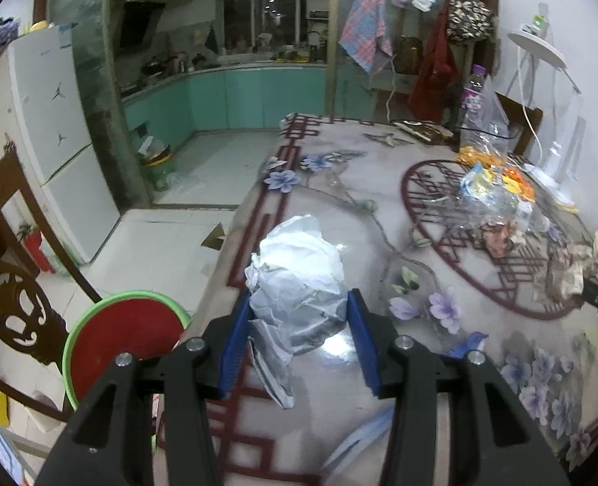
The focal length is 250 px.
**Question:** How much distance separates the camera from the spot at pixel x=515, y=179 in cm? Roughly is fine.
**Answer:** The camera is 37 centimeters from the spot at pixel x=515, y=179.

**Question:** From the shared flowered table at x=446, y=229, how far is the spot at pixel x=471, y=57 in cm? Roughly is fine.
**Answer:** 113 centimeters

